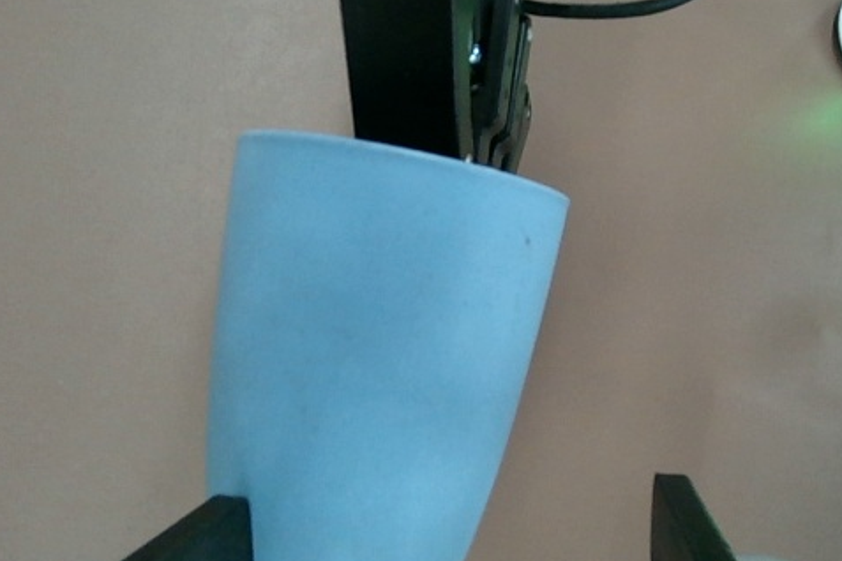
State the lateral offset of the light-blue cup at (387, 270) with respect to the gripper tips. Round it.
Answer: Left 0.01 metres
Does pointing the jaws straight at the light-blue cup at (387, 270) require an upward or a downward shift in the gripper camera image?
A: up
B: down
Answer: A
